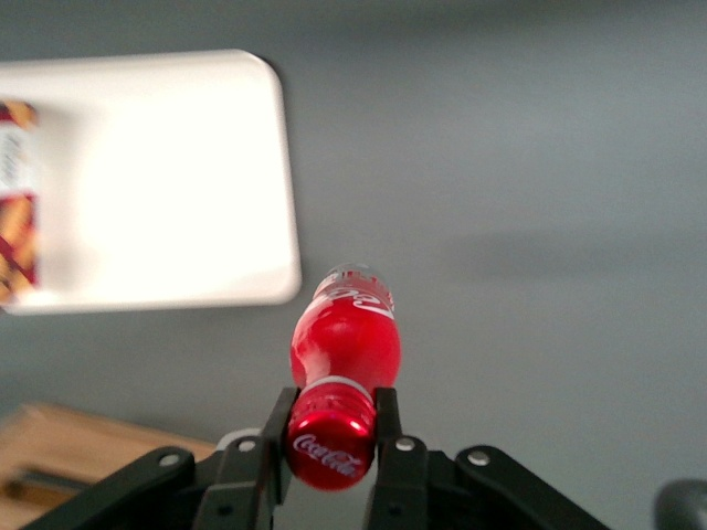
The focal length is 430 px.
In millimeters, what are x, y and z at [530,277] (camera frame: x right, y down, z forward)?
(200, 14, 493)

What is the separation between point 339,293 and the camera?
0.181 m

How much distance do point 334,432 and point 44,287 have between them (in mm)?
527

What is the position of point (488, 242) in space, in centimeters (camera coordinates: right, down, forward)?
(14.7, -2.6, 48.0)

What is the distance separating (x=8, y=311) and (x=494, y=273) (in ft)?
1.909

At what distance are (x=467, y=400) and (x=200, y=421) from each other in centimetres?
34.9

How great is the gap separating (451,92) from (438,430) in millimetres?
413

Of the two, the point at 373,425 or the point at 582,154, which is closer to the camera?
the point at 373,425

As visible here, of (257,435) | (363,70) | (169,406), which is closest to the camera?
(257,435)

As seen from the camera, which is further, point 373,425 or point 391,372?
point 391,372

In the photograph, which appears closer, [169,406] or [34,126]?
[34,126]

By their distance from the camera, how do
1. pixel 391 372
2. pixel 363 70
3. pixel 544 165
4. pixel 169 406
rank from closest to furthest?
pixel 391 372, pixel 363 70, pixel 544 165, pixel 169 406

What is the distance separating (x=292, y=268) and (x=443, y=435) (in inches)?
11.80

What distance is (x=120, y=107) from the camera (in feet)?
1.430

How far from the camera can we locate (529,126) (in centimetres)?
44.2

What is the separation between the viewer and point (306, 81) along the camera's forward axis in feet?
1.409

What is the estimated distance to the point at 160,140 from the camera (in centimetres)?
44.6

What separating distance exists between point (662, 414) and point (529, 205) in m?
0.344

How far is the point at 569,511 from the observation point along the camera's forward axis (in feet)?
0.272

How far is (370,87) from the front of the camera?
431 millimetres

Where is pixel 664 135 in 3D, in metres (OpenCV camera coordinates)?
(0.323, -0.138, 0.444)

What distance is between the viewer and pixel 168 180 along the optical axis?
45.8 centimetres

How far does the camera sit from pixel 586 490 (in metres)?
0.590
